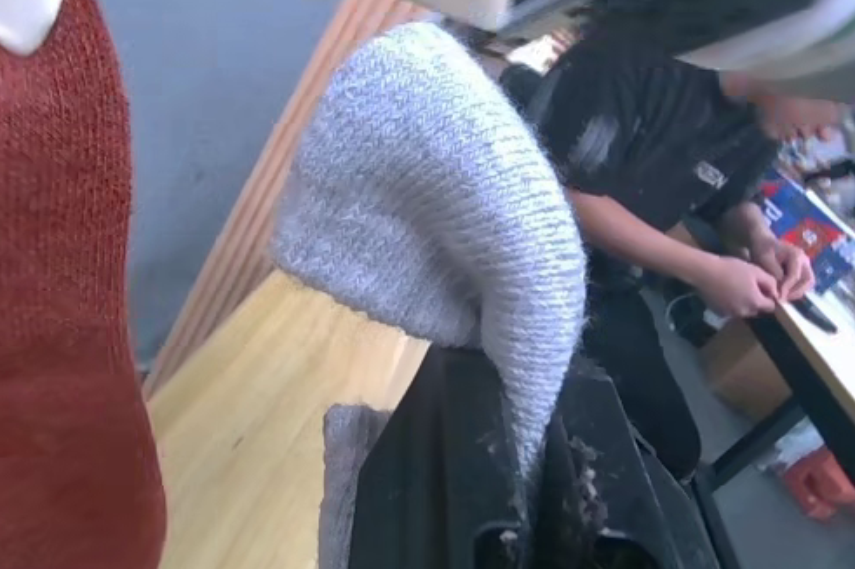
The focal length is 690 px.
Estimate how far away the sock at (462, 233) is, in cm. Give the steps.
Real size ≈ 3.7 cm
Opposite edges: (317, 110), (578, 332)
Size in the image = √((578 - 317)² + (332 - 110)²) = 343 px
Distance = focal length · real size / size in the image = 690 · 3.7 / 343 = 7.4 cm
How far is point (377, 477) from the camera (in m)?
0.067
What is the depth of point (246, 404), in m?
0.397
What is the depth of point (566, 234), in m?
0.072
